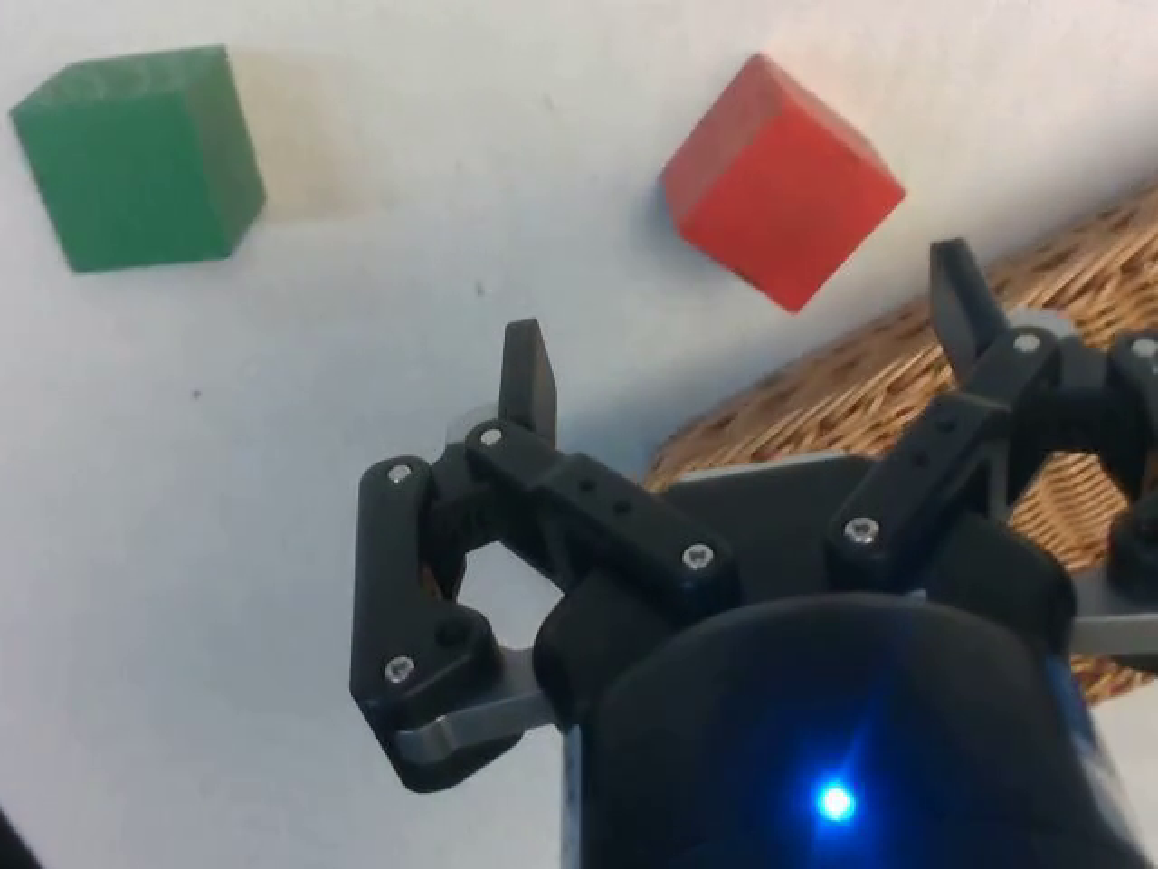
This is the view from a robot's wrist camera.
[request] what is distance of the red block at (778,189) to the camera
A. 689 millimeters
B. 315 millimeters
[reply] B. 315 millimeters
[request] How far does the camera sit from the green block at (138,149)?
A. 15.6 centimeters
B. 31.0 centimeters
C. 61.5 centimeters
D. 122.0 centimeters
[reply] B. 31.0 centimeters
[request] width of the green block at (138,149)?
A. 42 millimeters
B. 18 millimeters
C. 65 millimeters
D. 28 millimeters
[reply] C. 65 millimeters
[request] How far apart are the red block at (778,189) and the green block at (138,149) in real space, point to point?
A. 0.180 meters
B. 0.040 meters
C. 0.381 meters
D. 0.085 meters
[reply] A. 0.180 meters
